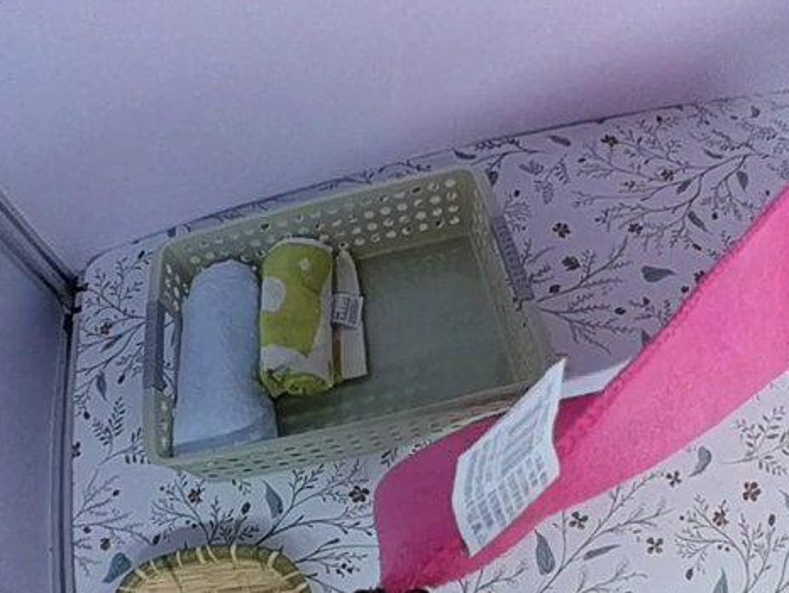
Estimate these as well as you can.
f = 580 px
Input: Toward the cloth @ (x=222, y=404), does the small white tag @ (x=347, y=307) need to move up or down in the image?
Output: down
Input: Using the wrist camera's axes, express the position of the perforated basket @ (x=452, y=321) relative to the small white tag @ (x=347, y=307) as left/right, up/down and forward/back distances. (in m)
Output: right: 0.090 m; down: 0.012 m; back: 0.005 m
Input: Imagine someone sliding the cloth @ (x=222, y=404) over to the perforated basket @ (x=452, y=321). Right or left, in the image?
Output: right
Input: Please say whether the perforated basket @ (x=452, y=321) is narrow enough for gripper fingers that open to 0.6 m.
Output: yep
